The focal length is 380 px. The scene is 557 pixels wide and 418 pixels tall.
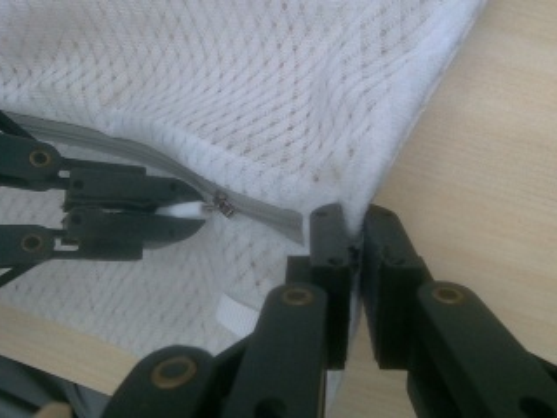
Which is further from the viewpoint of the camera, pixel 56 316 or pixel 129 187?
pixel 56 316

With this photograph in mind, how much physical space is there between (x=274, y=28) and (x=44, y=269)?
157 mm

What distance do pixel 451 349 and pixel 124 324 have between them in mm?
170

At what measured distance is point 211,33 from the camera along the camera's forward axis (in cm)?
16.5

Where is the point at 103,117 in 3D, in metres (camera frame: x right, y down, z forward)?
(-0.076, -0.040, 0.173)

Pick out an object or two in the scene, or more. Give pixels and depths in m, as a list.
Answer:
- slider (223,208): 0.161 m

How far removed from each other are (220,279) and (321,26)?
0.114 metres

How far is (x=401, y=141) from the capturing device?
0.112 m

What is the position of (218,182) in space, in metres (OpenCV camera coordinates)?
(-0.024, -0.011, 0.156)

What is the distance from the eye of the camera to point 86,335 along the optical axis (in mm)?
195

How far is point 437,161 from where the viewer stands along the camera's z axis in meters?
0.150

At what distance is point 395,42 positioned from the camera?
121 mm

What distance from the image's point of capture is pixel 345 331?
77mm

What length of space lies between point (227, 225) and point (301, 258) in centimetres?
8.4

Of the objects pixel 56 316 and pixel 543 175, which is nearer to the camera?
pixel 543 175

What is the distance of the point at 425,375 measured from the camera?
65 mm

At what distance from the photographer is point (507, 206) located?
0.146m
